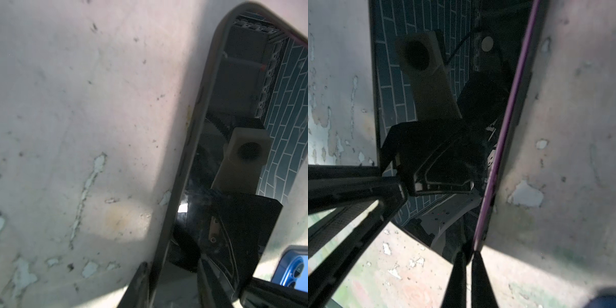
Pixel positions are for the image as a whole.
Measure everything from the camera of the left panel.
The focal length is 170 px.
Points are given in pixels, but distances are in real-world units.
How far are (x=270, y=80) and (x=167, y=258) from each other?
0.352 feet

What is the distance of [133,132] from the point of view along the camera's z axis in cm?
7.7

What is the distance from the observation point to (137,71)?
0.239 ft

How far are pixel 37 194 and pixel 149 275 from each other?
6.9cm

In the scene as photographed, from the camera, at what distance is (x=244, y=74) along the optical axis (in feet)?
0.285

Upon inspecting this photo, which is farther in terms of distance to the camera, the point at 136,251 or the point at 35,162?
the point at 136,251

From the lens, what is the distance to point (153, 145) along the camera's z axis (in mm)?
80

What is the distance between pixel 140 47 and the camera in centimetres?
7.2

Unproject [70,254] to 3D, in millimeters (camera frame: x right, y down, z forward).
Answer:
(-36, 41, 77)

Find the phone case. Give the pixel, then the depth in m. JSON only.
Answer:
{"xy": [195, 112], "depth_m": 0.084}

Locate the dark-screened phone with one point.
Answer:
(253, 119)

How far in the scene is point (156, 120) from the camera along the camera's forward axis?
0.258 ft

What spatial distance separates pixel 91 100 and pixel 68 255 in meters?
0.062

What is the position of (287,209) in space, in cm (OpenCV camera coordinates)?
(11.0, 4.3, 12.8)

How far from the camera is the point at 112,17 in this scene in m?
0.067

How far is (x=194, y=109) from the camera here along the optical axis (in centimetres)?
8.4

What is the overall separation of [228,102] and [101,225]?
0.083 metres
